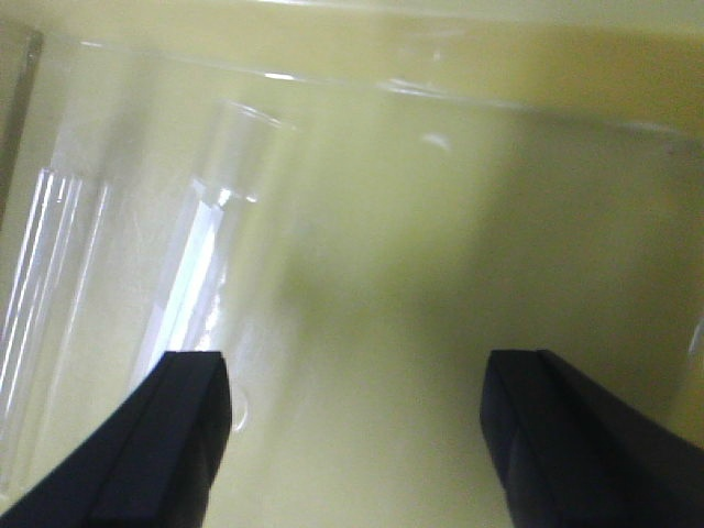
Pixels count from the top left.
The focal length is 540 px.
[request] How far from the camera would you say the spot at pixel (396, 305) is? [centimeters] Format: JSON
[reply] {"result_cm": 15.5}
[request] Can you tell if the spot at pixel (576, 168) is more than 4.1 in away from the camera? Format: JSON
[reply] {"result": true}
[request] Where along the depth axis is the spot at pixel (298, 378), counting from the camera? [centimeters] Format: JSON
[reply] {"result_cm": 17.0}
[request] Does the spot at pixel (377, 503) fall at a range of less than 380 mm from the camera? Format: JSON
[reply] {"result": true}
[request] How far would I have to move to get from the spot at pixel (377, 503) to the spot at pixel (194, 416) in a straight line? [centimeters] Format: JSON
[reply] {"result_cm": 8.5}
